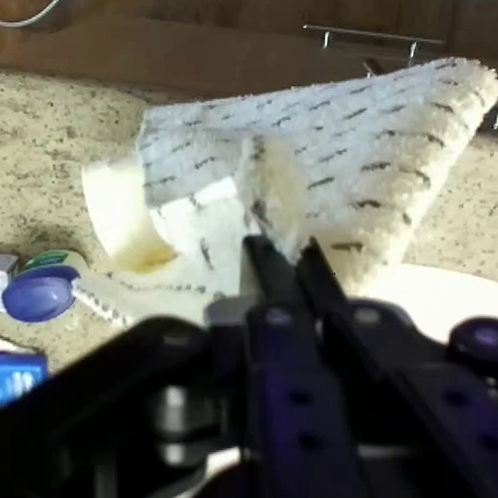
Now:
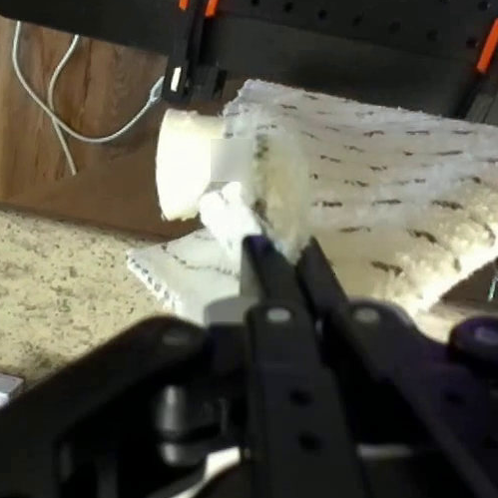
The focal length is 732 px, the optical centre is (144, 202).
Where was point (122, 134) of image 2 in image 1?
[42, 16]
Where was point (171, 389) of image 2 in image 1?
on the gripper
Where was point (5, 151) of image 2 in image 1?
out of view
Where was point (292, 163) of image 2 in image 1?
moved
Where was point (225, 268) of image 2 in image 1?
moved
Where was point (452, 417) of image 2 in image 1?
on the gripper
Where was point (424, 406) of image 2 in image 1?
on the gripper
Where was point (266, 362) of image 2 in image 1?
on the gripper
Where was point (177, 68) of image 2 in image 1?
out of view
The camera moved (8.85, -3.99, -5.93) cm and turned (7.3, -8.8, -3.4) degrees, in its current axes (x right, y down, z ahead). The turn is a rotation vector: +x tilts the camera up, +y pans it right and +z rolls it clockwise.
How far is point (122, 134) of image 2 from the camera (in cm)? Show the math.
Same point in image 1: (42, 16)
Lens distortion: small
Corrected for the turn = (42, 16) rotated by (-7.3, 8.8, 3.4) degrees = (164, 112)
Parallax in x = 164 - 122 = 42 px
Pixels from centre = 164 - 144 = 20 px
Depth = (focal length × move right - pixels from centre × move ahead) / parallax = (732 × 8.85 - 20 × (-5.93)) / 42 = (6478.2 - (-118.6)) / 42 = 6596.8 / 42 = 157.1 cm
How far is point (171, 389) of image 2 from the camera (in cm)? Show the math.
Same point in image 1: it moves with the camera, so can't triangulate
Depth ≈ 11.4 cm
